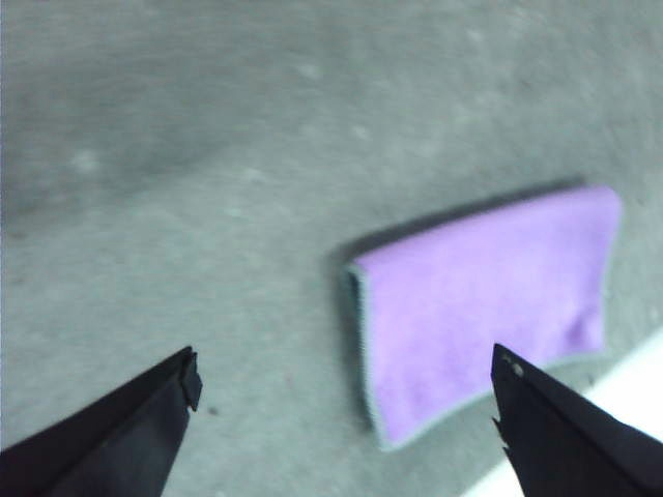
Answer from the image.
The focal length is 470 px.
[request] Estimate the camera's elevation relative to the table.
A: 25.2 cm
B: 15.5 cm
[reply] A
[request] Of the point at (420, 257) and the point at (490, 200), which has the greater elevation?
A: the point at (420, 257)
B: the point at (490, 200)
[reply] A
